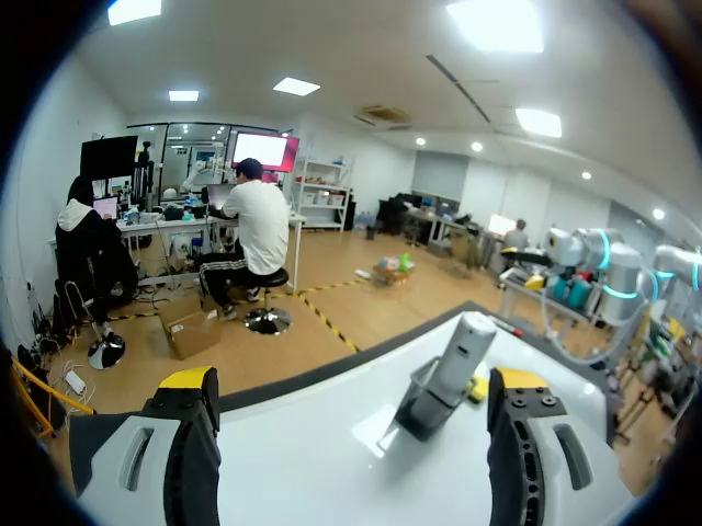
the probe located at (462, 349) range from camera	23 cm
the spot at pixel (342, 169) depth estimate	486 cm
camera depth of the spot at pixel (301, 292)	227 cm
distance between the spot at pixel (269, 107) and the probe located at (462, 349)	525 cm
